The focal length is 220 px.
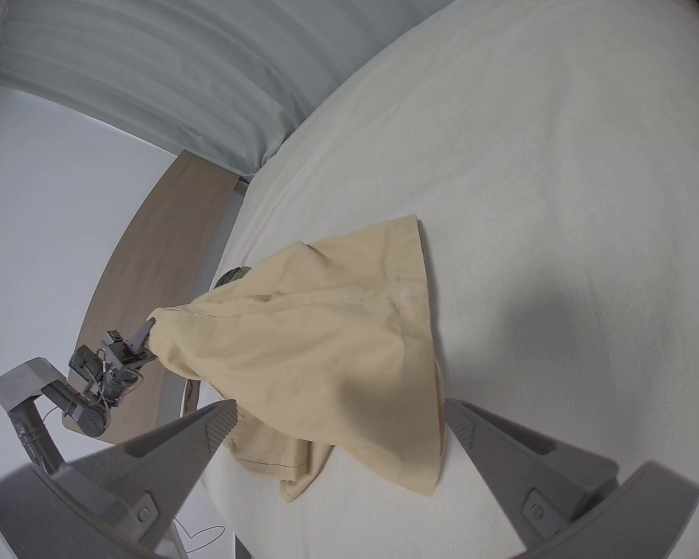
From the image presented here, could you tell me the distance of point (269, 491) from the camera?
211 mm

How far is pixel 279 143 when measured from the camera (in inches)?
42.21

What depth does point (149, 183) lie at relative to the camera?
0.902 m

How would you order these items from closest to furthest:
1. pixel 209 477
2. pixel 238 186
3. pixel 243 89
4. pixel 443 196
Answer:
pixel 443 196 < pixel 209 477 < pixel 243 89 < pixel 238 186

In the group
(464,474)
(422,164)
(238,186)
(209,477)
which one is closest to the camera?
(464,474)

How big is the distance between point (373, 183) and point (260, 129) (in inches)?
43.36

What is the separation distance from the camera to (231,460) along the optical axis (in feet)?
0.987

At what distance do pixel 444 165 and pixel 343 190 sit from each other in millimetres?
178

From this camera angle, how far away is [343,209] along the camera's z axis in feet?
1.077

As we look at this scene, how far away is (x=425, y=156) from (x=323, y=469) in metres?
0.357

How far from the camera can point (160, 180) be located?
2.952 feet

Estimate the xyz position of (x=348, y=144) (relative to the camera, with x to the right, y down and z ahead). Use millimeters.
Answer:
(0, -273, 420)

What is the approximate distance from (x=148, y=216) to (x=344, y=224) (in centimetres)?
109.9

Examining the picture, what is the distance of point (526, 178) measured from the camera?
0.143 metres

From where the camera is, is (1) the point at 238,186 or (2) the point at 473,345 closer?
(2) the point at 473,345

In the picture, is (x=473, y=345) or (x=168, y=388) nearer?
(x=473, y=345)

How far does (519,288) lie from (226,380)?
9.85 inches

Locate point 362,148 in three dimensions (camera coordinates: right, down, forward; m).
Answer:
(0.024, -0.232, 0.368)

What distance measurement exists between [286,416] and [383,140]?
38.4 cm

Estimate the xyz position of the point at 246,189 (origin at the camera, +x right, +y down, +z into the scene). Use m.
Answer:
(-0.638, -0.573, 1.284)

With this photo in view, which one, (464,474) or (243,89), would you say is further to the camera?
(243,89)

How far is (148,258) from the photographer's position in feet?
2.565

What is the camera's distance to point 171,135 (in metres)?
0.926
